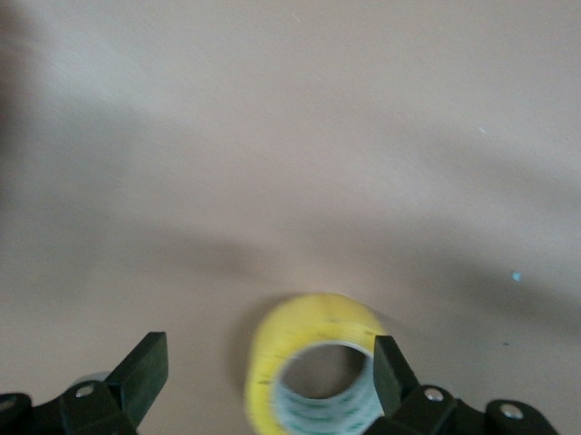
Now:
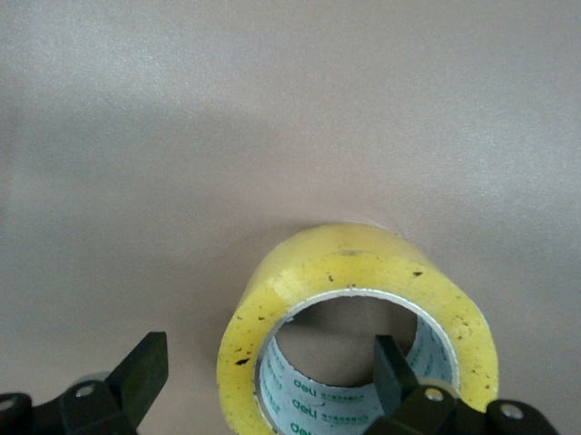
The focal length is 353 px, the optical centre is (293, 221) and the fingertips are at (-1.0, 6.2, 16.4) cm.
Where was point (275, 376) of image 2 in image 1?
[281, 392]
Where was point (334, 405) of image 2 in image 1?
[313, 410]
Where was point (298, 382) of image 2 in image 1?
[290, 396]
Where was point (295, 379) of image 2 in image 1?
[290, 394]
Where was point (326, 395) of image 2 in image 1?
[308, 404]
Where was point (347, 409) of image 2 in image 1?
[320, 413]
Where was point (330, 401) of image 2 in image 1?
[311, 408]
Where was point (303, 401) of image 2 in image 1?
[294, 408]
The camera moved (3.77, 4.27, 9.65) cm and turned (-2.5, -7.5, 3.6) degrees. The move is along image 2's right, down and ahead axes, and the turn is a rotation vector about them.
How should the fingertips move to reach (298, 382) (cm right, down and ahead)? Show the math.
Same point in image 1: (290, 396)
Lens distortion: small
Corrected for the turn = (290, 396) rotated by (2.5, 7.5, -3.6) degrees = (346, 377)
Disparity in x = 346 - 298 = 48 px
Pixels from centre = 346 - 293 = 53 px
Depth = (focal length · move right - pixels from centre · move ahead) / disparity = (353 · 3.77 - 53 · 9.65) / 48 = (1330.81 - 511.45) / 48 = 819.36 / 48 = 17.1 cm
Right of the camera = (x - centre x) · depth / focal length = (298 - 293) · 17.1 / 353 = 0.2 cm
Down from the camera = (y - centre y) · depth / focal length = (382 - 221) · 17.1 / 353 = 7.8 cm
Offset = (right, down, depth) - fingertips = (0.2, 7.8, 17.1) - (-1.0, 6.2, 16.4) = (1.2, 1.6, 0.7) cm
Would closing now pinch that exact spot? maybe
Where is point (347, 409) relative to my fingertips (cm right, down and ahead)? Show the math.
Same point in image 1: (320, 413)
Lens distortion: small
Corrected for the turn = (320, 413) rotated by (2.5, 7.5, -3.6) degrees = (378, 394)
Disparity in x = 378 - 347 = 31 px
Pixels from centre = 378 - 293 = 85 px
Depth = (focal length · move right - pixels from centre · move ahead) / disparity = (353 · 3.77 - 85 · 9.65) / 31 = (1330.81 - 820.25) / 31 = 510.56 / 31 = 16.5 cm
Right of the camera = (x - centre x) · depth / focal length = (347 - 293) · 16.5 / 353 = 2.5 cm
Down from the camera = (y - centre y) · depth / focal length = (409 - 221) · 16.5 / 353 = 8.8 cm
Offset = (right, down, depth) - fingertips = (2.5, 8.8, 16.5) - (-1.0, 6.2, 16.4) = (3.5, 2.6, 0.1) cm
Would closing now pinch that exact spot? no
